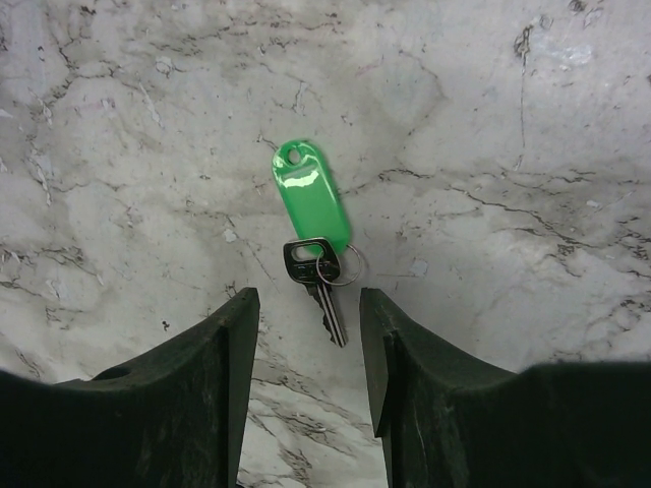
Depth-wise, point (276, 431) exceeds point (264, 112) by 2 in.
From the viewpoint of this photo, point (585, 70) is 5 in away.
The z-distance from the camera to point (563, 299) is 6 in.
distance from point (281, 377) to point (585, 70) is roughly 7 in
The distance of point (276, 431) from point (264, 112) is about 6 in.
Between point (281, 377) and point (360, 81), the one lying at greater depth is point (281, 377).
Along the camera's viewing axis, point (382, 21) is 5 in out.
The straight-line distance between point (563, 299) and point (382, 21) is 5 in.
